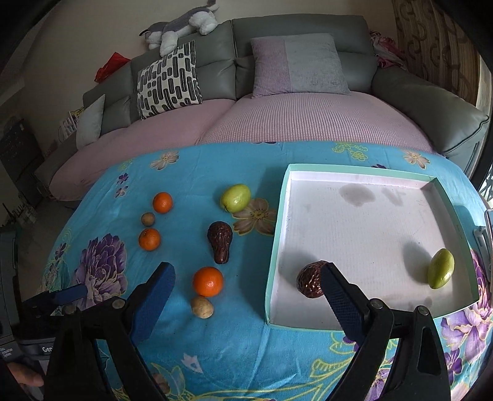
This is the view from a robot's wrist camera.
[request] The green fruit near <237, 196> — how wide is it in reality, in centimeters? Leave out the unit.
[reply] 4.7
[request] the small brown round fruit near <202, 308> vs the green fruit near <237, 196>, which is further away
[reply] green fruit
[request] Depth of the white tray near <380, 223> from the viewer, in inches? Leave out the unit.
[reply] 8.4
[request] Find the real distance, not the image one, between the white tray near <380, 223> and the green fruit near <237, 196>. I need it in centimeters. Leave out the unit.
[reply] 21.2
